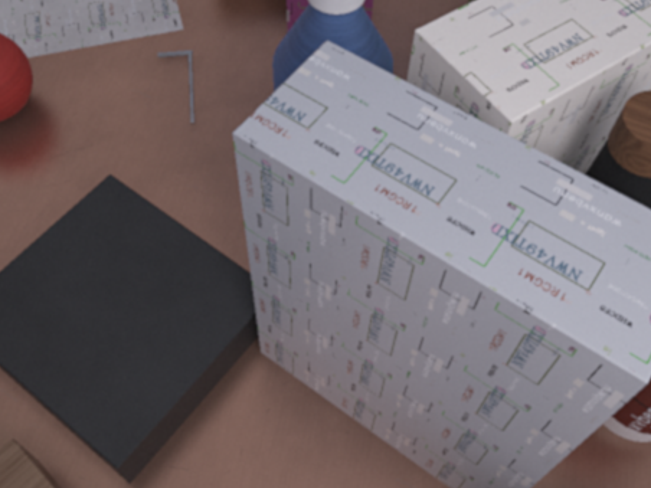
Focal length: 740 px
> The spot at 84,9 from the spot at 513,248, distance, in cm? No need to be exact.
Roughly 51 centimeters in a straight line.
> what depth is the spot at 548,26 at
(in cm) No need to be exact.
I'd estimate 31 centimeters.
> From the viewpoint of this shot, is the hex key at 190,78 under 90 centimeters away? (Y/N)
Y.
